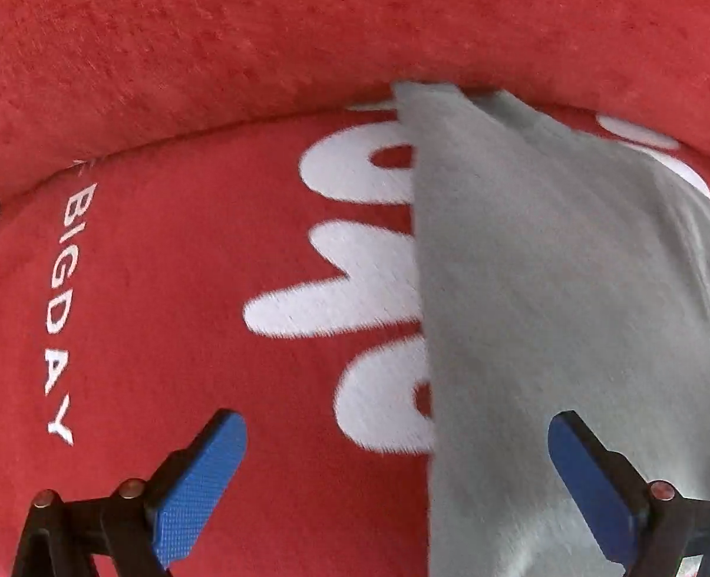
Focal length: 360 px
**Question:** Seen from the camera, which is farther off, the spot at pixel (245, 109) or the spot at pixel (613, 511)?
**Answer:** spot at pixel (245, 109)

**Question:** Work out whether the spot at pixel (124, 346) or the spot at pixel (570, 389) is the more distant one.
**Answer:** spot at pixel (124, 346)

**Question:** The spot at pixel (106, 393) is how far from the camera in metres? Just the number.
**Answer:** 0.189

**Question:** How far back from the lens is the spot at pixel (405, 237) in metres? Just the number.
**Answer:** 0.203

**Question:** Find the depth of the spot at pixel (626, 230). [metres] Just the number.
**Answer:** 0.167

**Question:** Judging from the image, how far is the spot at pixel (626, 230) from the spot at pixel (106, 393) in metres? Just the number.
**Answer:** 0.339

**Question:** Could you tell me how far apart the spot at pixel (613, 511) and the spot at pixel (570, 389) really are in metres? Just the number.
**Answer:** 0.097

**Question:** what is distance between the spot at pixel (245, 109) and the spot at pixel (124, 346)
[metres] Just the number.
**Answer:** 0.168

